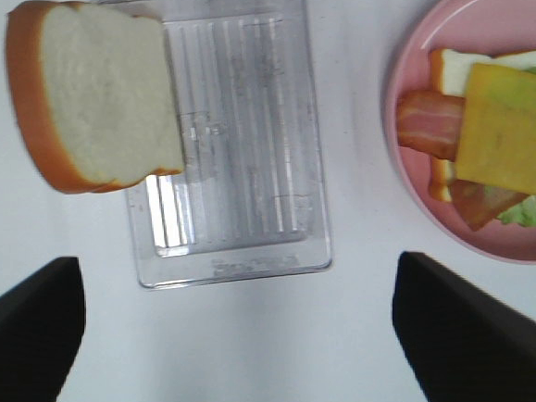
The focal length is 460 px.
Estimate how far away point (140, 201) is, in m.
0.341
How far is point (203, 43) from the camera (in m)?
0.333
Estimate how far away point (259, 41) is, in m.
0.335
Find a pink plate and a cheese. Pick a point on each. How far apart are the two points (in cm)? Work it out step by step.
Pink plate: at (487, 17), depth: about 33.8 cm
Cheese: at (497, 134), depth: about 31.8 cm
Offset across the image: about 8.8 cm
Depth offset = 33.8 - 31.8 = 2.0 cm
Distance = sqrt(offset across the image^2 + depth offset^2) = sqrt(8.8^2 + 2.0^2) = 9.0 cm
